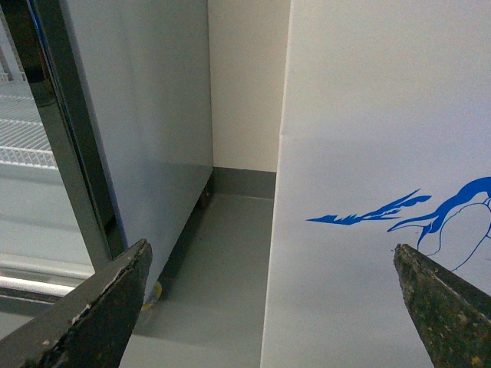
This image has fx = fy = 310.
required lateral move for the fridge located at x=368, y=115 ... right
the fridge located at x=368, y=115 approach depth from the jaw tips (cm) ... 14
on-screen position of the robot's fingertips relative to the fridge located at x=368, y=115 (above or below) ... below
